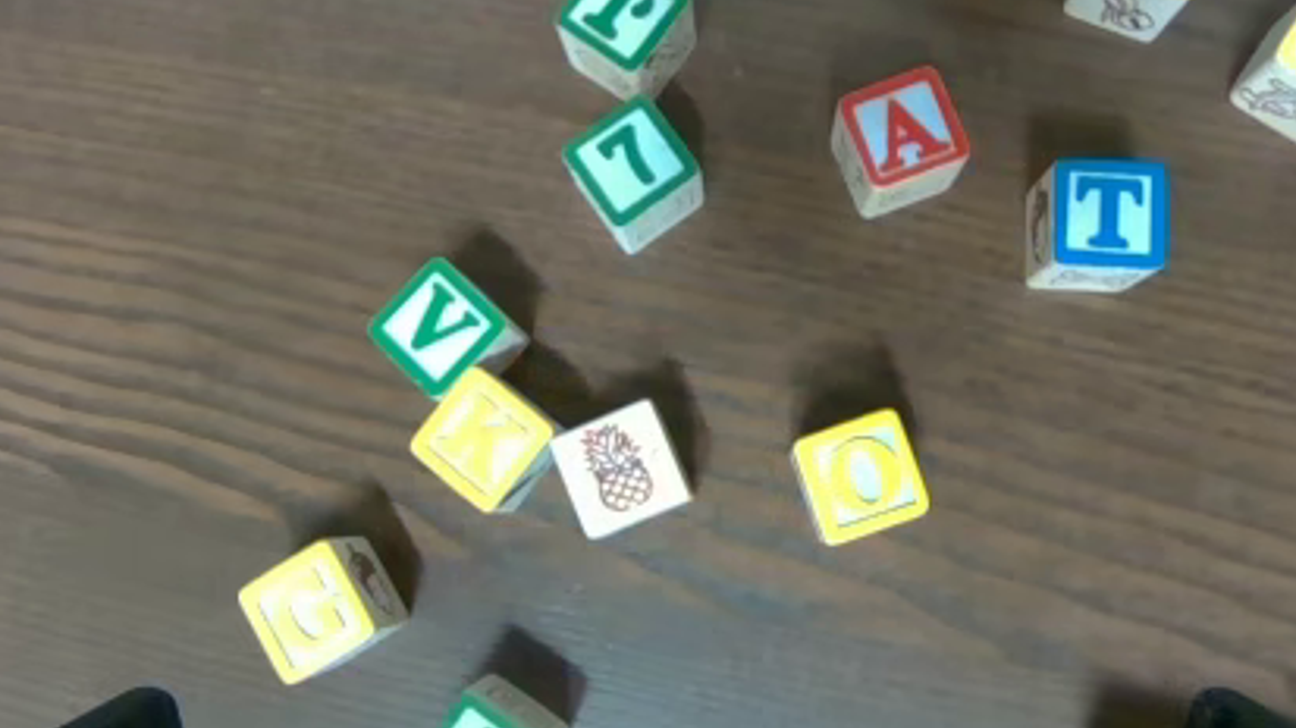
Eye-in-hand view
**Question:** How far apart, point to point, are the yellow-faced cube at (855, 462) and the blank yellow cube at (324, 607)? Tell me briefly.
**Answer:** 150 mm or so.

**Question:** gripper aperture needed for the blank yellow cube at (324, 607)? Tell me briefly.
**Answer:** The blank yellow cube at (324, 607): about 37 mm.

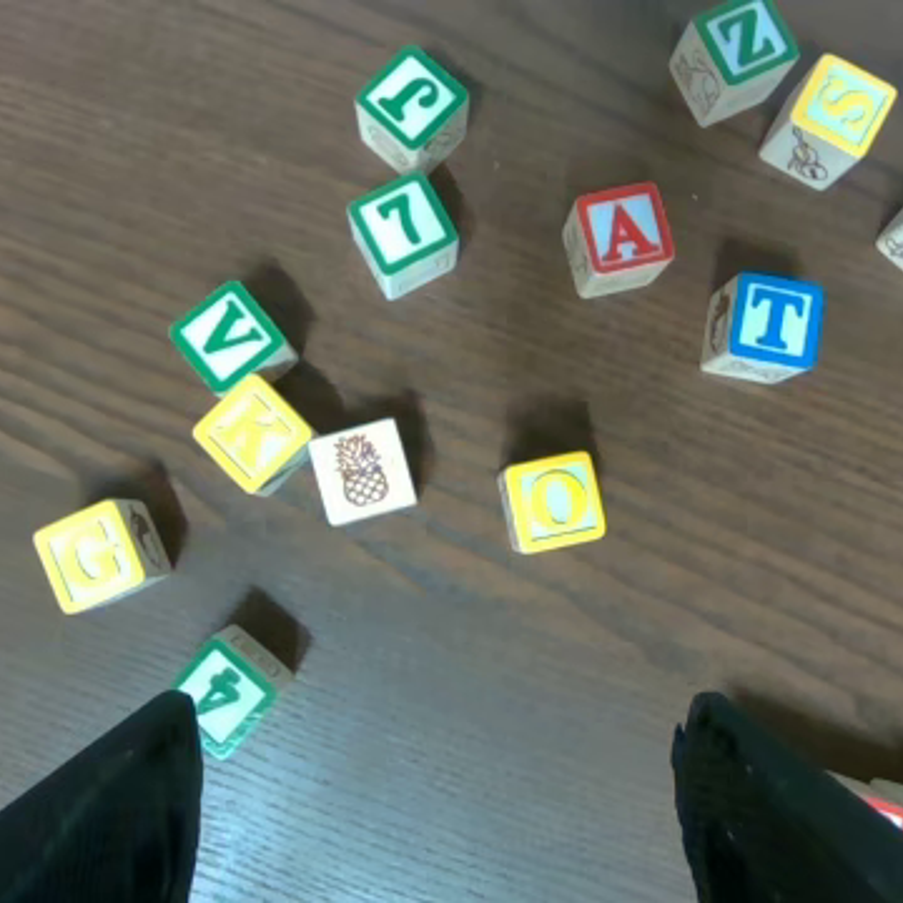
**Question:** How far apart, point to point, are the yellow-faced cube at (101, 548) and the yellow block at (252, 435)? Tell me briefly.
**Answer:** 62 mm or so.

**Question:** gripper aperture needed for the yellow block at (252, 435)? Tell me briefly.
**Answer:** The yellow block at (252, 435): about 32 mm.

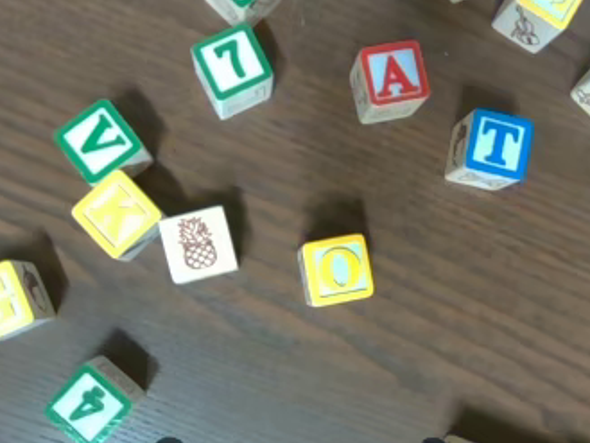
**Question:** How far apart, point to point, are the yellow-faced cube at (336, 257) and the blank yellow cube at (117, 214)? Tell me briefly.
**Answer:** 102 mm or so.

